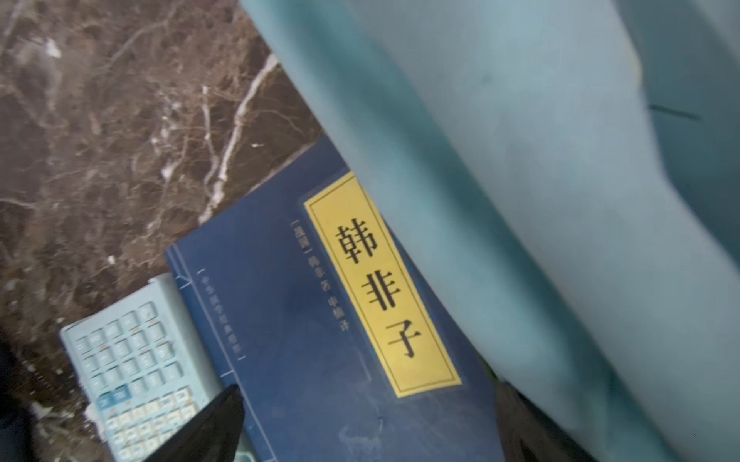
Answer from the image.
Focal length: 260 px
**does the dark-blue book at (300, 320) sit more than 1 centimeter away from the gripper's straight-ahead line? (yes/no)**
Yes.

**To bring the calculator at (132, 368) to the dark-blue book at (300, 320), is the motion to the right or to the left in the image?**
Right.

